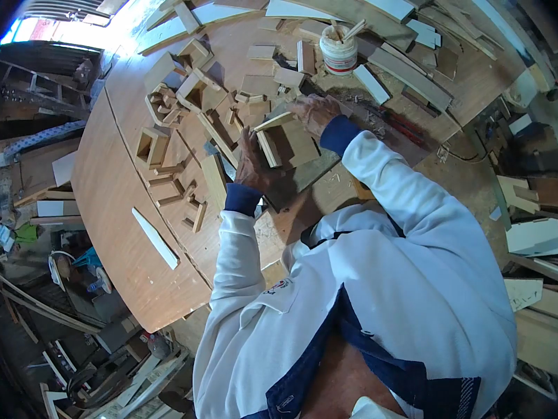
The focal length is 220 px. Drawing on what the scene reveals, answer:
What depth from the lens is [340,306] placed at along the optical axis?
18.8 centimetres

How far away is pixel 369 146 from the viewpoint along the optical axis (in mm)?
314

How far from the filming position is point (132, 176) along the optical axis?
0.72 meters

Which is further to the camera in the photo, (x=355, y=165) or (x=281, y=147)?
(x=281, y=147)

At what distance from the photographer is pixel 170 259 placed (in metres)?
0.71

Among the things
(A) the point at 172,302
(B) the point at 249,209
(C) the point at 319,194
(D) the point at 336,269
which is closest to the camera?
(D) the point at 336,269

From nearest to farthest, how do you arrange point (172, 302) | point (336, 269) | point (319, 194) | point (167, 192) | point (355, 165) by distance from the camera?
point (336, 269) → point (355, 165) → point (319, 194) → point (167, 192) → point (172, 302)

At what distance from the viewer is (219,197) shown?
557 millimetres

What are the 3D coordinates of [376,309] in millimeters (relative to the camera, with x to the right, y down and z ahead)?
(89, 91, 166)

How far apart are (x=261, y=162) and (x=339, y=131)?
0.18 meters

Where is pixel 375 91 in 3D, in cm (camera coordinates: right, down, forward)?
(21.7, -27.2, 40.1)

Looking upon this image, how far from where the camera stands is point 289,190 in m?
0.48

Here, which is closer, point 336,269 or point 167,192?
point 336,269

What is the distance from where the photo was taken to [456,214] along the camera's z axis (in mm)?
230

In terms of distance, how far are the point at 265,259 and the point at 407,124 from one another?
0.51m

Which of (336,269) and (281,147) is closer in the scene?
(336,269)

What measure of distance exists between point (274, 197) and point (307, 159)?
0.12 meters

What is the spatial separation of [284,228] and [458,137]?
48.71 inches

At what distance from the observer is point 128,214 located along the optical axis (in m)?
0.77

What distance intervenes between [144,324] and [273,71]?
1.35 metres

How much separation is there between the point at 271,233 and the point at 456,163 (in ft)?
4.05

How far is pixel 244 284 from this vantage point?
379mm

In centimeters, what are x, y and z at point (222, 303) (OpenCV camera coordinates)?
(-10.0, 16.5, 34.3)
